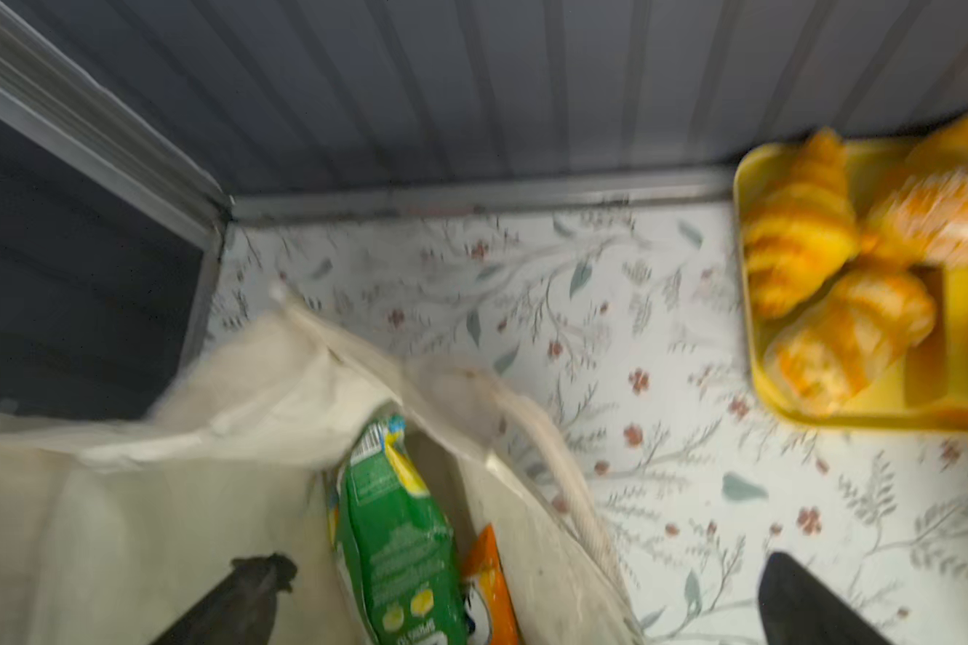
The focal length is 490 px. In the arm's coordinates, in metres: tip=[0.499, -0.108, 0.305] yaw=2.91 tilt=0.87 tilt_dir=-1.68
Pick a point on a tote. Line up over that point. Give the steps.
Tote: at (93, 525)
Spot straight below the gripper: (567, 538)
Error right in the image ≈ -0.181 m
Error up in the image ≈ 0.011 m
Image right, in the arm's axes = (cos(yaw), sin(yaw)) = (cos(2.91), sin(2.91)) = (-0.973, 0.230)
Image up, in the arm's axes = (-sin(yaw), cos(yaw)) = (-0.230, -0.973)
Move = error right × image right + error up × image up = -0.181 × (-0.973, 0.230) + 0.011 × (-0.230, -0.973) = (0.174, -0.052) m
New position = tip + move = (0.499, -0.108) + (0.174, -0.052) = (0.673, -0.160) m
Distance to move = √(0.174² + (-0.052)²) = 0.182 m
Lined up before moving (within 0.02 m)? 0.182 ≥ 0.02, so no
